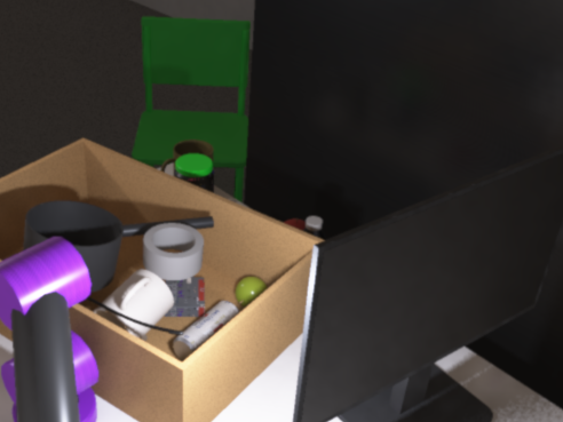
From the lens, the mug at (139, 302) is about one hundred twenty-six centimetres away.
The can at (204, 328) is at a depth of one hundred thirty centimetres.
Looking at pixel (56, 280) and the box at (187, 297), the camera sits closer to pixel (56, 280).
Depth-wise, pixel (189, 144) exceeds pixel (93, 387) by fifty-six centimetres.
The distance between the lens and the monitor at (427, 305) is one hundred nine centimetres.
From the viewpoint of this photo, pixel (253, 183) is two hundred ten centimetres away.
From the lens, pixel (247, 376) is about one hundred twenty-six centimetres away.
